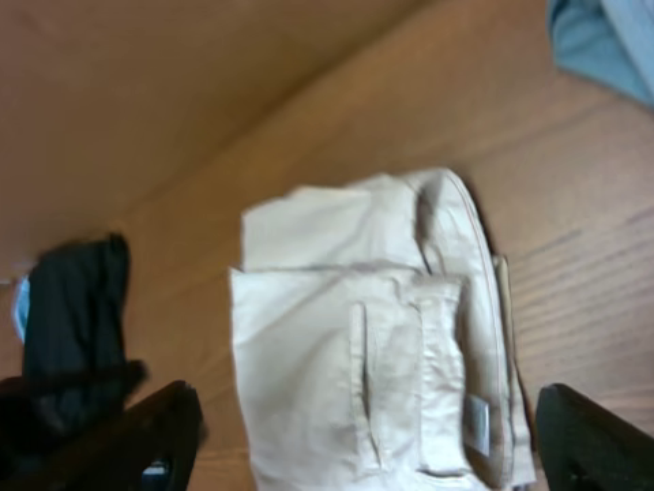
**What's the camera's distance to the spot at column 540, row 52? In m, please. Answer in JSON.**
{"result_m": 0.350}

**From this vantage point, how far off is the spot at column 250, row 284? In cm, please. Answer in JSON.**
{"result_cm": 45.0}

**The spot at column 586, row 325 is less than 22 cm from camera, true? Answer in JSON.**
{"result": false}

